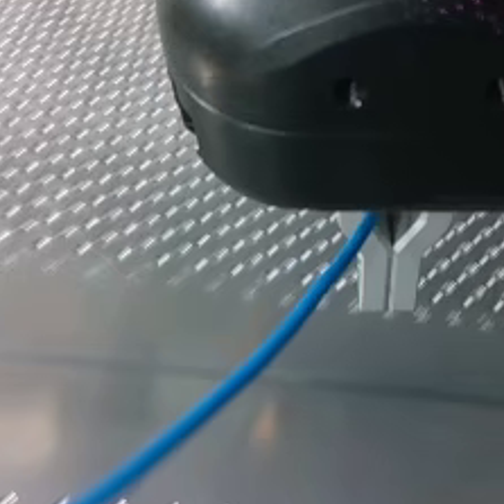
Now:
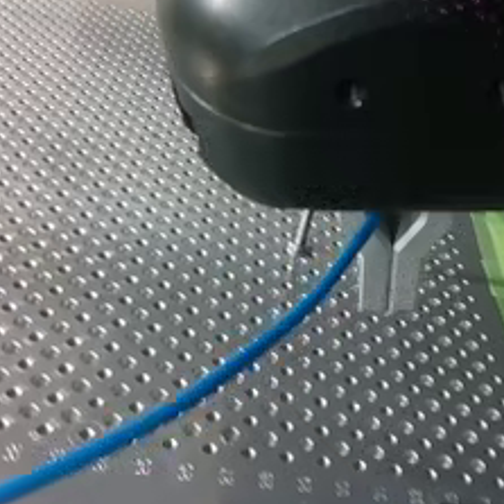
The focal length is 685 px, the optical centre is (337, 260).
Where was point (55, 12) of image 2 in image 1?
out of view
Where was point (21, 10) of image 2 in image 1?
out of view
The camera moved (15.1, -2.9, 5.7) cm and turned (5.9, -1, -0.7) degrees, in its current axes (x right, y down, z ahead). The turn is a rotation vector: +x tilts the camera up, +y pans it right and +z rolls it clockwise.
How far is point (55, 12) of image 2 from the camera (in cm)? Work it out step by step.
In image 1: out of view, so can't triangulate
Depth ≈ 72.9 cm
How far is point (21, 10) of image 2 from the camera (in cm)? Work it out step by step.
In image 1: out of view, so can't triangulate
Depth ≈ 71.4 cm
